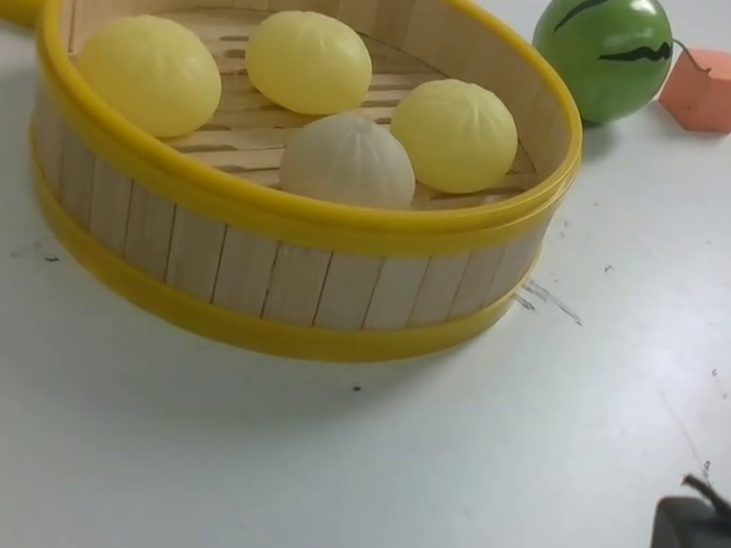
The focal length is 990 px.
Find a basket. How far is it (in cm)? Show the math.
Location: (301, 277)
Edge pixels: (41, 80), (551, 216)
Apparent size = sqrt((551 - 41)^2 + (216 - 80)^2) = 528 px
Actual size ≈ 18.8 cm
Depth = focal length * actual size / apparent size = 990 * 18.8 / 528 = 35.2 cm
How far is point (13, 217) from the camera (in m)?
0.372
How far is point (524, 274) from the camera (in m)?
0.408
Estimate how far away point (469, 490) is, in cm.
33.2
